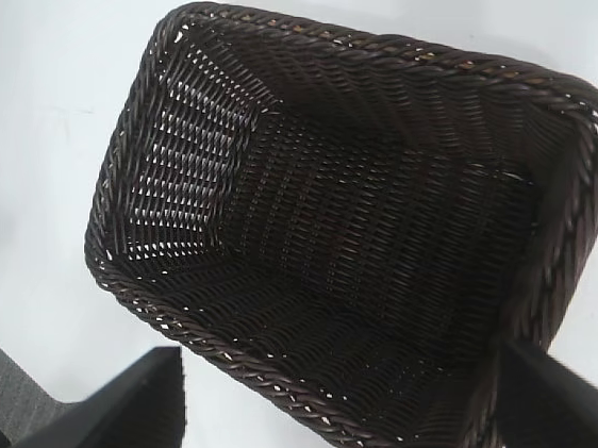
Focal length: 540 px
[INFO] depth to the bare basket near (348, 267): 36.7 centimetres.
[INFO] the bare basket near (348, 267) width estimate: 19.2 centimetres.
